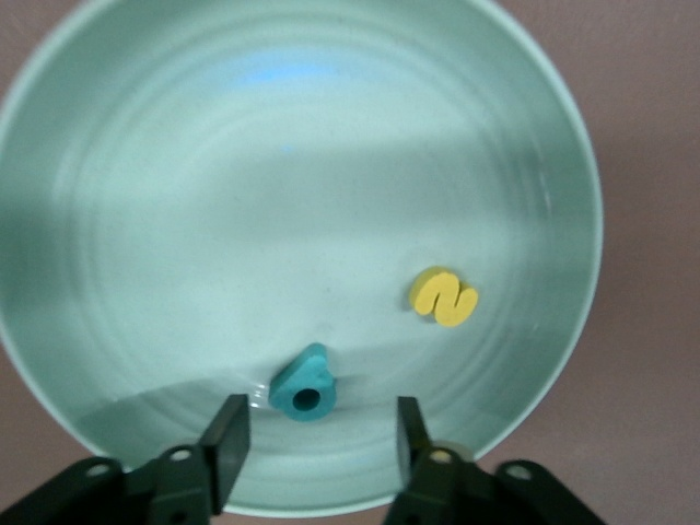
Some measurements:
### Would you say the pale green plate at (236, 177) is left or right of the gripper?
That's left.

